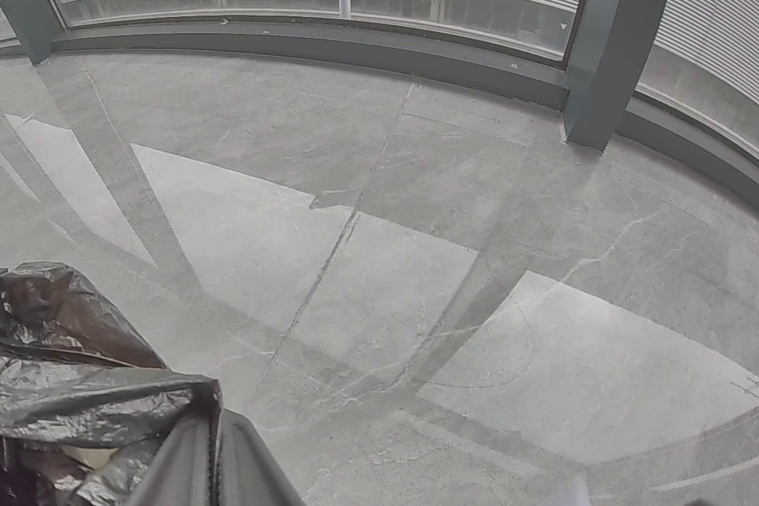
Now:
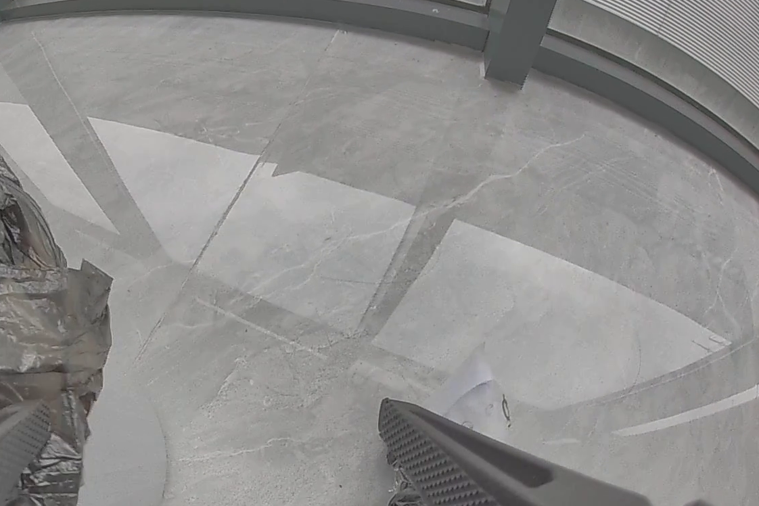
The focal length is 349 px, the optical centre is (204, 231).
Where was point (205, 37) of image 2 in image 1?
[271, 85]
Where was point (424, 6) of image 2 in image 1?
[501, 60]
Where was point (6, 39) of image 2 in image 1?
[57, 72]
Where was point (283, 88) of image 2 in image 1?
[362, 150]
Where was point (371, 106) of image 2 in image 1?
[457, 175]
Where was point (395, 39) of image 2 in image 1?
[472, 95]
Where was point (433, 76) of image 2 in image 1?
[515, 140]
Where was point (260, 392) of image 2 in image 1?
out of view
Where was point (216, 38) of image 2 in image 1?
[283, 87]
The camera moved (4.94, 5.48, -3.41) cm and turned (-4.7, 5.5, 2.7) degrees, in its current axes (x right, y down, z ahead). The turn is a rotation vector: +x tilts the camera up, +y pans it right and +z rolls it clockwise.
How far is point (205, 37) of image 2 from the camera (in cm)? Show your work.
Same point in image 1: (271, 85)
Lens distortion: too large to triangulate
Depth: about 63.2 cm
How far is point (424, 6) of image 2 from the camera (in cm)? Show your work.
Same point in image 1: (501, 60)
Lens distortion: too large to triangulate
Depth: about 49.1 cm
